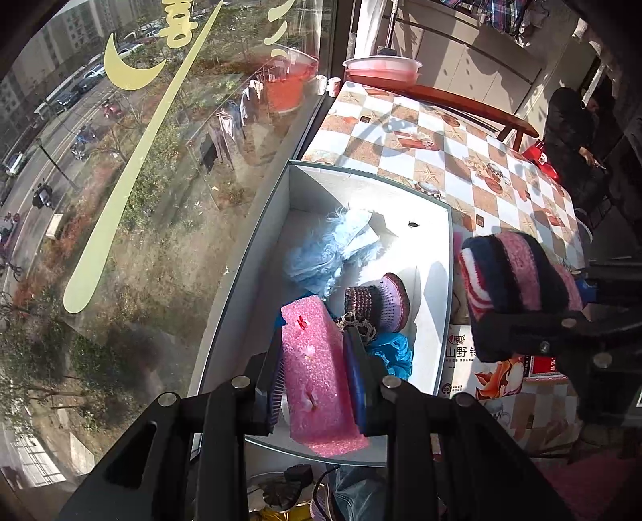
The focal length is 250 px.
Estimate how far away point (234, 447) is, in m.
0.050
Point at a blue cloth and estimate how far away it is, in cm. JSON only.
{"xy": [391, 348], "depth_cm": 25.6}
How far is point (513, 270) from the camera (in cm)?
7.0
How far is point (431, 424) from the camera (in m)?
0.062
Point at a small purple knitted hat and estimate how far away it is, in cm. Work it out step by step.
Pixel: (382, 304)
Endpoints: (369, 285), (387, 332)
Span in pixels = sqrt((387 - 369)^2 + (332 - 285)^2) = 50 px
True span ≈ 5.7 cm
Distance from the camera = focal length * true span / span in pixels = 250 * 5.7 / 50 = 28.5 cm
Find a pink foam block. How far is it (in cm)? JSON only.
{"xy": [322, 422], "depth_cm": 7.2}
